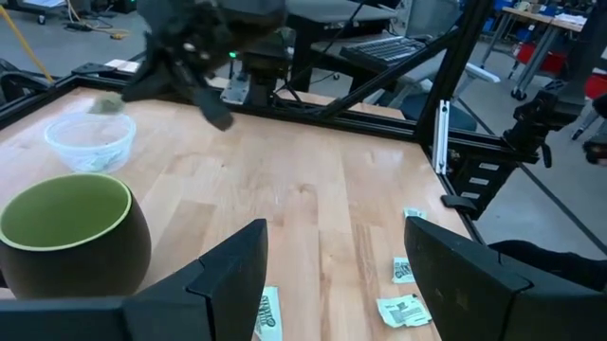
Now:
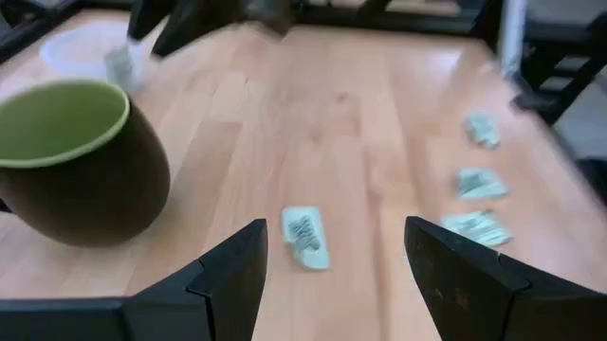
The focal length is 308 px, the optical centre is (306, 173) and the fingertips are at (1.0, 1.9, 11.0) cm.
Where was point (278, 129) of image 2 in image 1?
[247, 212]
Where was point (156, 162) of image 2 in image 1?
[145, 243]
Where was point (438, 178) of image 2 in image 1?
[378, 264]
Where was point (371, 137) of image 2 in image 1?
[325, 225]
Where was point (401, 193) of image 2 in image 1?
[347, 277]
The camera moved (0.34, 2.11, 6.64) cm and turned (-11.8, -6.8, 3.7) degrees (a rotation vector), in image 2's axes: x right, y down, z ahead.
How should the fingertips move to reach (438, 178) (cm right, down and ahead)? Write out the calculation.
Match in image 1: (378, 264)
Lens distortion: small
Corrected for the turn = (378, 264) rotated by (11.8, 6.8, -3.7) degrees = (418, 194)
Shift in x = 418 - 438 = -20 px
Pixels from centre = 418 - 306 = 112 px
Depth = (focal length * move right - pixels from centre * move ahead) / shift = (308 * 0.34 - 112 * 6.64) / (-20) = (104.72 - 743.68) / (-20) = -638.96 / (-20) = 31.9 cm
Right of the camera = (x - centre x) * depth / focal length = (438 - 306) * 31.9 / 308 = 13.7 cm
Down from the camera = (y - centre y) * depth / focal length = (178 - 173) * 31.9 / 308 = 0.5 cm
Offset = (right, down, depth) - fingertips = (13.7, 0.5, 31.9) - (1.0, 1.9, 11.0) = (12.7, -1.4, 20.9) cm
Between the fingers? no
